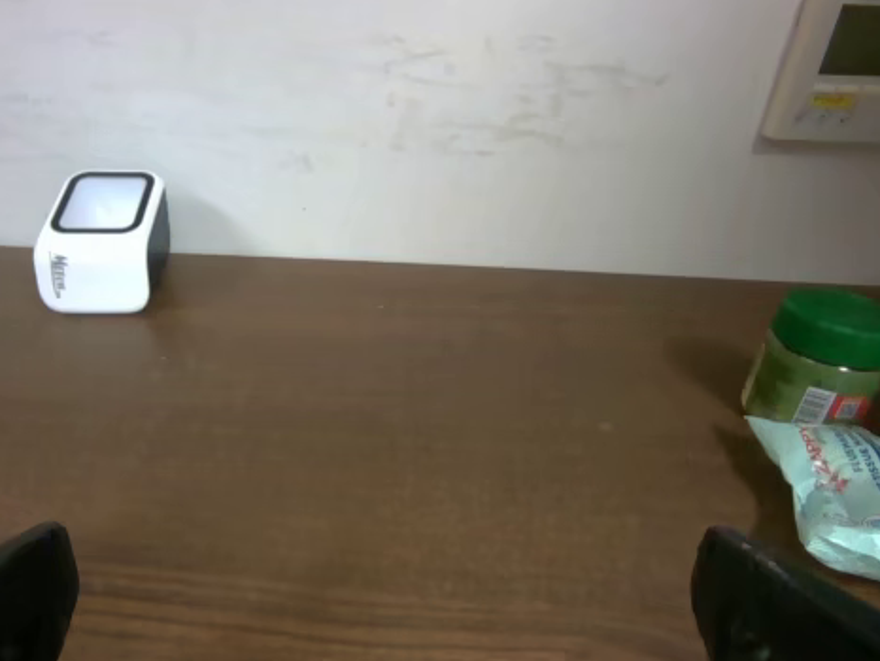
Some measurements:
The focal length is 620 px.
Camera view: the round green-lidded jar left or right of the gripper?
Right.
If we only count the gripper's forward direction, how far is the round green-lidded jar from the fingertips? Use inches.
Approx. 10 in.
